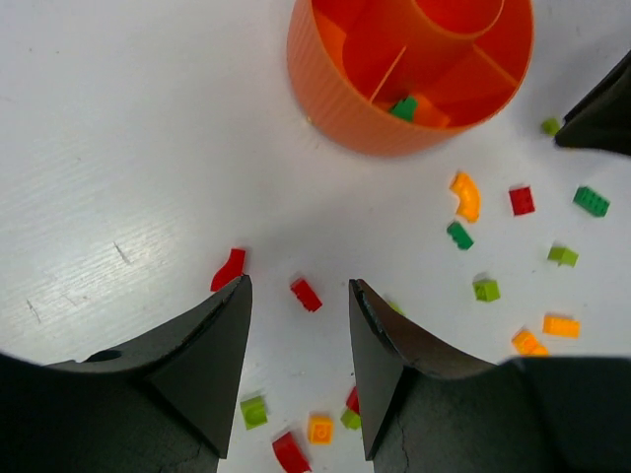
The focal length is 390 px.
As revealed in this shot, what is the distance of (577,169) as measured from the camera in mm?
368

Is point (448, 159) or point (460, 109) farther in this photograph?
point (448, 159)

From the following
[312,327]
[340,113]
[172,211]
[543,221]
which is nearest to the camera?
[340,113]

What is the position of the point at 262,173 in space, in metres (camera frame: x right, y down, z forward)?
(-0.039, -0.049, 0.290)

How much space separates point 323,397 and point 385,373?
0.784 ft

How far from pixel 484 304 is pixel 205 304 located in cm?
29.1

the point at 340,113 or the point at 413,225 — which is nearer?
the point at 340,113

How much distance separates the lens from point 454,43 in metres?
0.21

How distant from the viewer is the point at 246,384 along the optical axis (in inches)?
11.09

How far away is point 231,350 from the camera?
0.12 meters

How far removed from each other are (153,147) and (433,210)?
0.738 feet

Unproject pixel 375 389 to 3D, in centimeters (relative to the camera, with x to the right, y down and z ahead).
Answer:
(1.4, 3.5, 8.9)

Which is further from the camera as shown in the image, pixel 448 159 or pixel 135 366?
pixel 448 159

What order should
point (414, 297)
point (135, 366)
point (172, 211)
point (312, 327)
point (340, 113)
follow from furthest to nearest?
point (414, 297), point (312, 327), point (172, 211), point (340, 113), point (135, 366)

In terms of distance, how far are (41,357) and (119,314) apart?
53 mm

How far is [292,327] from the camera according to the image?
29.2cm

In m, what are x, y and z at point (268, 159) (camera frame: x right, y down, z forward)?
(-0.034, -0.060, 0.292)

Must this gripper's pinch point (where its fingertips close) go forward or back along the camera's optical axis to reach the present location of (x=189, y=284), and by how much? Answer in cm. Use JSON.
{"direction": "forward", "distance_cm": 12.5}

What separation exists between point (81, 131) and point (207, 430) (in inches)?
9.56

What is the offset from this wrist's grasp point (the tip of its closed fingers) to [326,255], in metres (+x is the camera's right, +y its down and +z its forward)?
(0.016, -0.005, 0.152)

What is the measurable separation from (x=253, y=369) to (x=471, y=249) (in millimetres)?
207

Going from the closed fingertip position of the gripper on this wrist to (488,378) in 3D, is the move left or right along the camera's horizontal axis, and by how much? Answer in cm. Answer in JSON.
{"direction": "right", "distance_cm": 2.4}

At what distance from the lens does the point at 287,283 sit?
292 mm

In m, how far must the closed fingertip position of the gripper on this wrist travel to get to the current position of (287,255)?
0.14

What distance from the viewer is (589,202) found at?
362 mm

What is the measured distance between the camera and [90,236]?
25.8cm

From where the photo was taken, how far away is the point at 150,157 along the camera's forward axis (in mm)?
270
